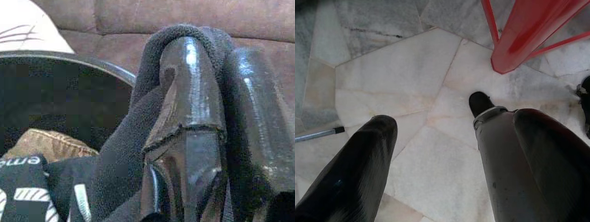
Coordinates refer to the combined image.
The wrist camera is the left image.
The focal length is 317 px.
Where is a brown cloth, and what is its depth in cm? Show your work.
Pixel: (46, 142)
Edge pixels: (16, 144), (91, 147)
Size in pixels = √((91 − 16)² + (147 − 144)²) = 75 px
Real size ≈ 7.7 cm
Distance = focal length × real size ÷ size in pixels = 317 × 7.7 ÷ 75 = 32.5 cm
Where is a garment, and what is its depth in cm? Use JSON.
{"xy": [112, 172], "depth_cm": 12.4}
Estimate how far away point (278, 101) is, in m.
0.07
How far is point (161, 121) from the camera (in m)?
0.07
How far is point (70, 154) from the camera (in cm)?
32.8
